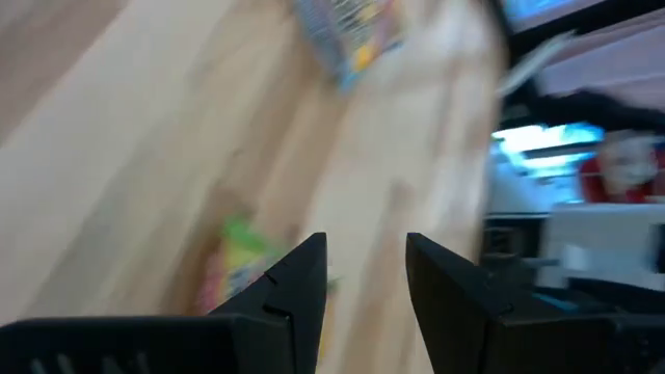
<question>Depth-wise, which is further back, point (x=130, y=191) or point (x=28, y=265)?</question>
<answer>point (x=130, y=191)</answer>
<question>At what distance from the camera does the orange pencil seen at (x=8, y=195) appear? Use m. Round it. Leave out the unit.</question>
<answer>no orange pencil in view</answer>
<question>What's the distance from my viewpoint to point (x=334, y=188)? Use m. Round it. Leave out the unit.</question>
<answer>0.31</answer>
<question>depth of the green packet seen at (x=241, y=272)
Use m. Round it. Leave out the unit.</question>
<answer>0.21</answer>
